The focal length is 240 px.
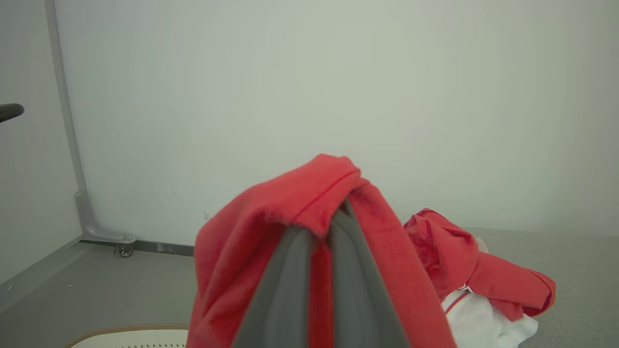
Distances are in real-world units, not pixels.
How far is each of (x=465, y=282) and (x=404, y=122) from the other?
0.593 metres

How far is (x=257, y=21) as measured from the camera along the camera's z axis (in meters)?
0.703

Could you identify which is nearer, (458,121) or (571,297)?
(571,297)

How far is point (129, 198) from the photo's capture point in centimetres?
93.2

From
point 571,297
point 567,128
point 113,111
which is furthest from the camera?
point 113,111

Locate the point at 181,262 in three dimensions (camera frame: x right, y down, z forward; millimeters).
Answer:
(-502, 354, 944)

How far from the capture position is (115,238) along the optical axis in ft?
3.090

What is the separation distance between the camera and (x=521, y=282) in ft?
0.885

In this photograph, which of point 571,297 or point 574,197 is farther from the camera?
point 574,197

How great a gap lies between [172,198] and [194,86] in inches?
17.06

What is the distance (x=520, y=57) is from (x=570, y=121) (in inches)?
10.57

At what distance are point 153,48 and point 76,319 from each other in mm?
865

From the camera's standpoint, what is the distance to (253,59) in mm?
738

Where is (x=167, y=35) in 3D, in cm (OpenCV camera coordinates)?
(-44.1, -43.2, 73.6)

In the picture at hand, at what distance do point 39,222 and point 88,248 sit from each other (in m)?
0.254

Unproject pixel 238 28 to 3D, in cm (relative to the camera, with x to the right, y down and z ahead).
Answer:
(-20.8, -43.6, 71.3)

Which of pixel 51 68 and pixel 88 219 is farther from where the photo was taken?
pixel 88 219

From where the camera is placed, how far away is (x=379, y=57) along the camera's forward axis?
2.301ft

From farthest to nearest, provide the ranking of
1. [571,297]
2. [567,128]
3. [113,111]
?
1. [113,111]
2. [567,128]
3. [571,297]

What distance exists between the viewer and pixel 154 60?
0.765m

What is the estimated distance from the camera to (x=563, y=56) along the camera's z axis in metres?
0.648

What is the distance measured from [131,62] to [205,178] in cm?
44.8

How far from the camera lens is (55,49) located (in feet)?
2.525
